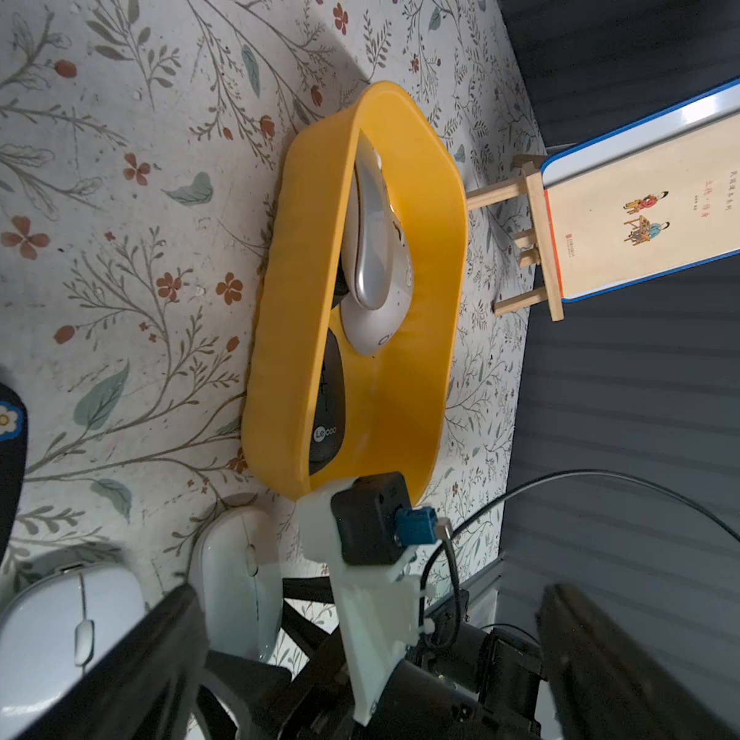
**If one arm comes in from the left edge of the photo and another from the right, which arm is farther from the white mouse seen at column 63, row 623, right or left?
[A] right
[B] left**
[A]

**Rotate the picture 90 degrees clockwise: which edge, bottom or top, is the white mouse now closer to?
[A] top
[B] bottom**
[A]

